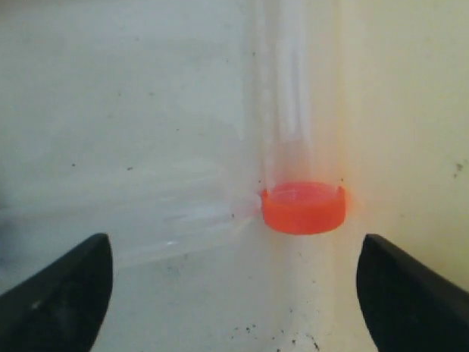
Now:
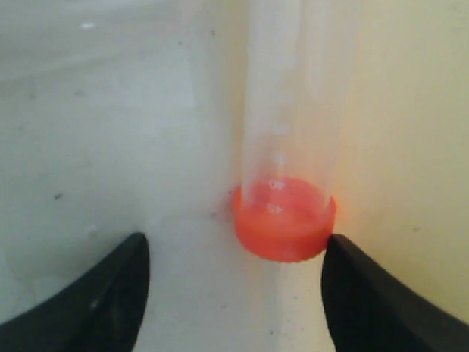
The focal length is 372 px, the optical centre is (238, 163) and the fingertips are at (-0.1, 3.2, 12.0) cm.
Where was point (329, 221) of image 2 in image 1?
[339, 202]
